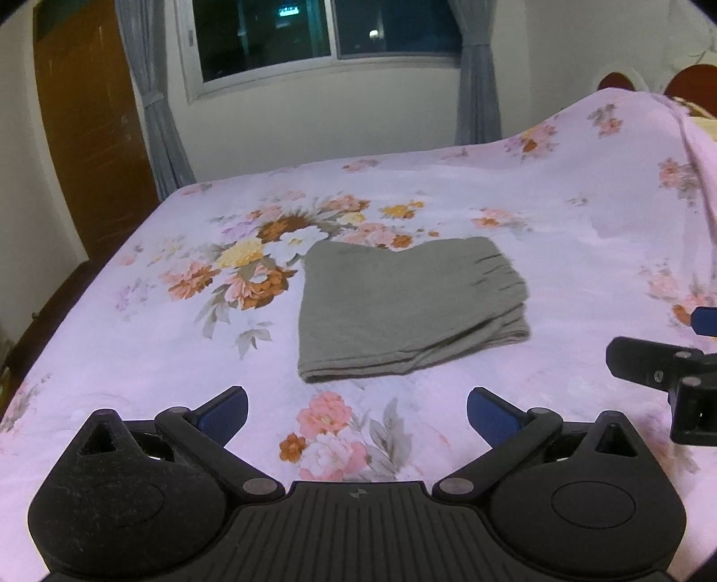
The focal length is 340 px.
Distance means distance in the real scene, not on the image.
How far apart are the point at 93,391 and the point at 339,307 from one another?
0.411m

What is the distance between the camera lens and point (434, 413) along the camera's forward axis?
0.339 metres

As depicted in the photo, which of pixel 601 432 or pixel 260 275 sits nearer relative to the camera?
pixel 601 432

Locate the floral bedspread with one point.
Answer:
(134, 358)

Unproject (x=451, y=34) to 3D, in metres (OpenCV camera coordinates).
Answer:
(0.571, -1.689, 1.472)

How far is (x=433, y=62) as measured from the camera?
1.585m

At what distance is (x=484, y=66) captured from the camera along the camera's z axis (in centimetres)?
148.6

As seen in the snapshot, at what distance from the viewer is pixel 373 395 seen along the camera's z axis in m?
0.364

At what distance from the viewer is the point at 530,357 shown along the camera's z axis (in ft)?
1.259

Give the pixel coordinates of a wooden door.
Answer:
(90, 134)

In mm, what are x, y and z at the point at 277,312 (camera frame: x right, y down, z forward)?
(-124, 5, 504)

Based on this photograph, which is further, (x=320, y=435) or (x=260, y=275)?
(x=260, y=275)

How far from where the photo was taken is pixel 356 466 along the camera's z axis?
29.9 centimetres

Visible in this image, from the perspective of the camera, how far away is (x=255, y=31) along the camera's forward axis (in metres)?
1.385

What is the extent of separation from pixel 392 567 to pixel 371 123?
2064mm

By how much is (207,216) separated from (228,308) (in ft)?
1.665

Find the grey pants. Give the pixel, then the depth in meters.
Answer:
(403,308), 0.428 meters

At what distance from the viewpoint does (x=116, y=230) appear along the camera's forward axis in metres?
1.903

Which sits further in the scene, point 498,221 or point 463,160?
point 463,160

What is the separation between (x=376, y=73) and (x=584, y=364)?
6.272 feet
